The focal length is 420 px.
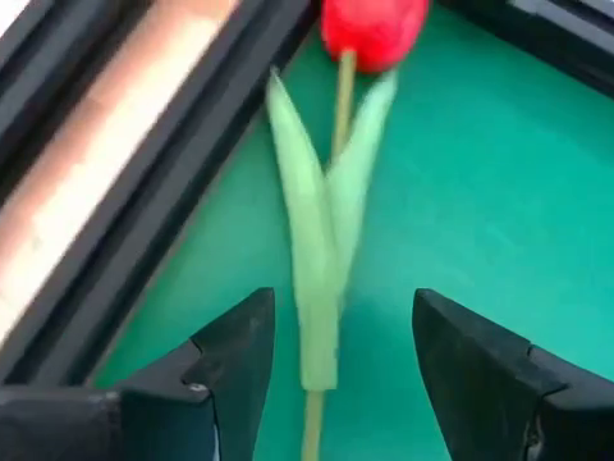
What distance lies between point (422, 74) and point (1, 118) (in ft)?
0.44

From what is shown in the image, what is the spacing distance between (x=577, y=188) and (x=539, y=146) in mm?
20

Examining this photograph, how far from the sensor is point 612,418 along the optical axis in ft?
0.13

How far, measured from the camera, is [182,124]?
4.99 inches

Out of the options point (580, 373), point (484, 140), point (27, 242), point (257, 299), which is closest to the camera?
point (580, 373)

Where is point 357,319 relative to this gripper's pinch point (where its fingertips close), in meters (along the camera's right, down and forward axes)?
(0.009, 0.008, 0.023)

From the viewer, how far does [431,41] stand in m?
0.15

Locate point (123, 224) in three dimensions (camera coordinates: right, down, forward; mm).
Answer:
(-55, -2, 121)

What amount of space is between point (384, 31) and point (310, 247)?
0.230ft

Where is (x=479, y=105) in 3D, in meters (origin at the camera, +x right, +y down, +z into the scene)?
(0.061, -0.044, 0.148)

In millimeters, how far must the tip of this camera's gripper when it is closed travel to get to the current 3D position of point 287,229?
36

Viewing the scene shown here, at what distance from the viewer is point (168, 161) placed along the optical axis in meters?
0.12

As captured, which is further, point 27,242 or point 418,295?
point 27,242

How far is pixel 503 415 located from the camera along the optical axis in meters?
0.06

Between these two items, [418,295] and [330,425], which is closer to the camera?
[418,295]

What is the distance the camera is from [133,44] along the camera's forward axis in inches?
5.29

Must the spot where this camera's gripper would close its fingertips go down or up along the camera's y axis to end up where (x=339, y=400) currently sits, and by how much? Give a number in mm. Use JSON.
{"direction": "down", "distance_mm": 32}

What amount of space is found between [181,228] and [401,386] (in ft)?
0.28

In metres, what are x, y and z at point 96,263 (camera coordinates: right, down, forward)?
(-0.062, 0.010, 0.119)

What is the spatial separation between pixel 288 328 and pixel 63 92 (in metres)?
0.10

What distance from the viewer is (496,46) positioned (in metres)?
0.15

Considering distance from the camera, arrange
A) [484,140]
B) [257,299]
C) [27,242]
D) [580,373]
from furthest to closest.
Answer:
[484,140]
[27,242]
[257,299]
[580,373]

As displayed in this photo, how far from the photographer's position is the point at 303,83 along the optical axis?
0.14 metres

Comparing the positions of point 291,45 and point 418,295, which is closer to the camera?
point 418,295

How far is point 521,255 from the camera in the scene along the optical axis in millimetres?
141

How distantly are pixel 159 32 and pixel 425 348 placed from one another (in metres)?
0.13

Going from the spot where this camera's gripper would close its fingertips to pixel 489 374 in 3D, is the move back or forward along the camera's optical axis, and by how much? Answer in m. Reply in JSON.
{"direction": "back", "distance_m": 0.044}
